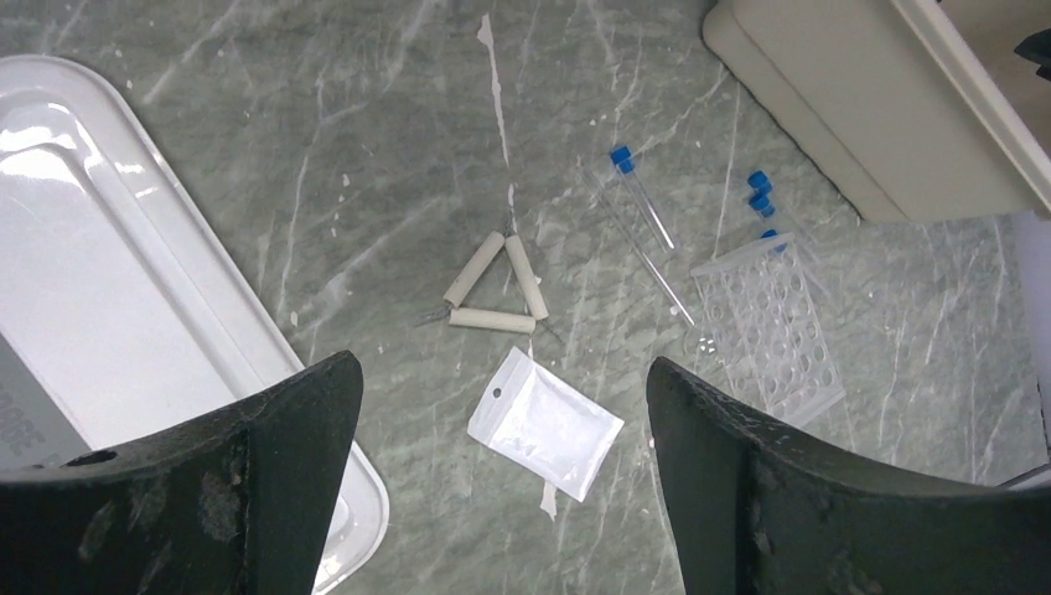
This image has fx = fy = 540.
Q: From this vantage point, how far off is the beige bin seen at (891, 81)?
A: Estimated at 34.7 cm.
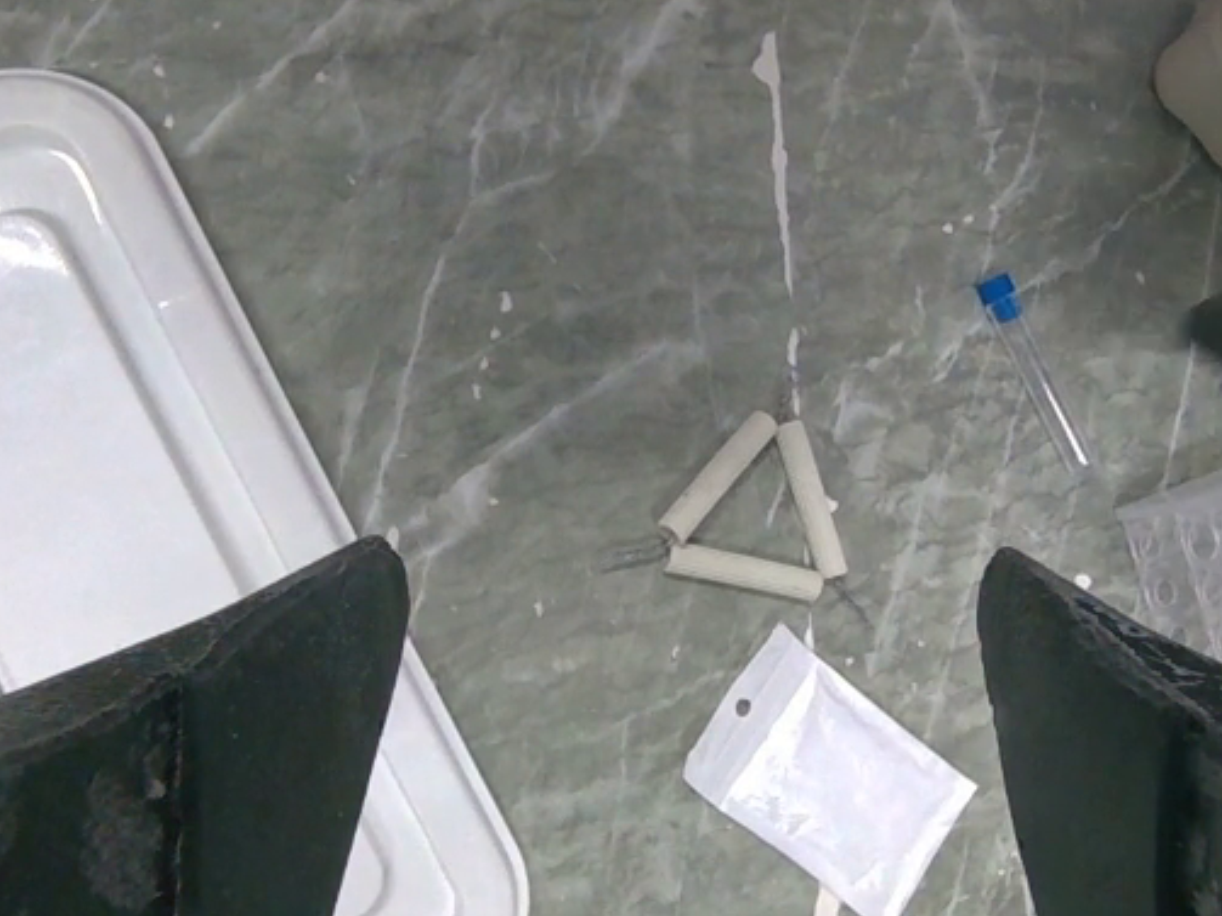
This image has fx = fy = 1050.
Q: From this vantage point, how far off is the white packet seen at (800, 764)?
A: Estimated at 34.6 cm.
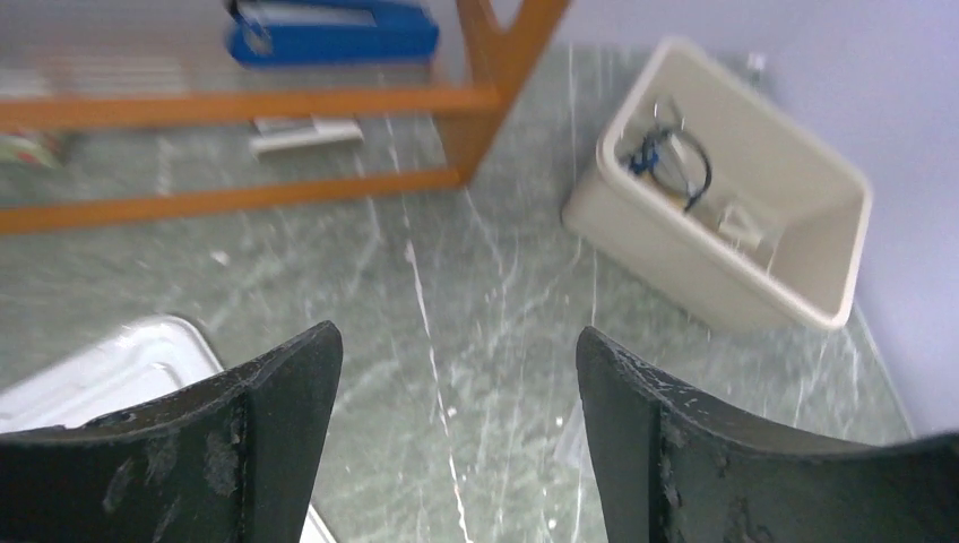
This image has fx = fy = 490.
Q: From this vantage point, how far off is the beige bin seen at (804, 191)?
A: Estimated at 57.3 cm.
